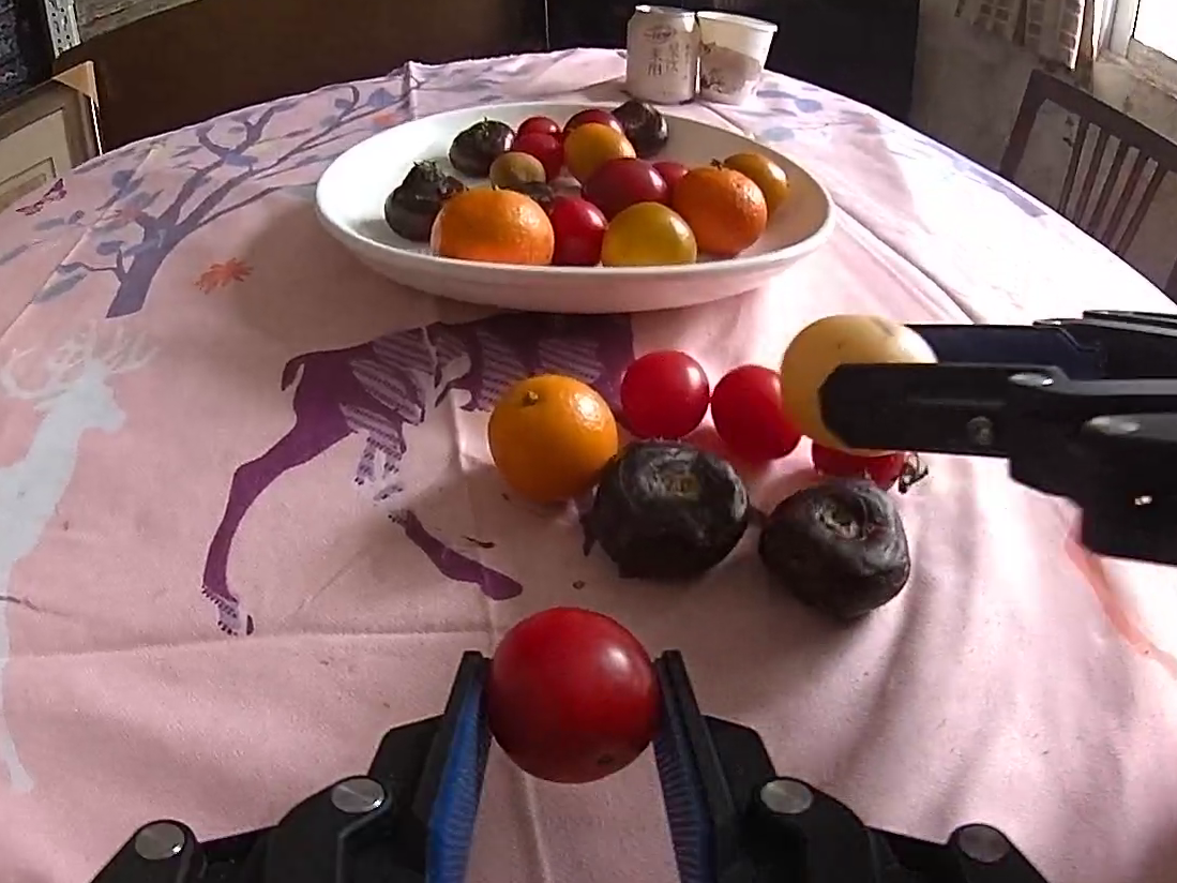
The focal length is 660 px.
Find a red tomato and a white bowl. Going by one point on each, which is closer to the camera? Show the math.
Red tomato: at (569, 697), depth ≈ 10.1 cm
White bowl: at (361, 179), depth ≈ 30.7 cm
Compare the depths: 10.1 < 30.7
Answer: red tomato
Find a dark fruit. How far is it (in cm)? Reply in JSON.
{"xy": [831, 542], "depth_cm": 15.9}
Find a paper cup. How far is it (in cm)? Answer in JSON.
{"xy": [729, 44], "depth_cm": 46.8}
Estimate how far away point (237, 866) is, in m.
0.07
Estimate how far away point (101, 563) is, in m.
0.18
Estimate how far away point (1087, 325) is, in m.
0.13
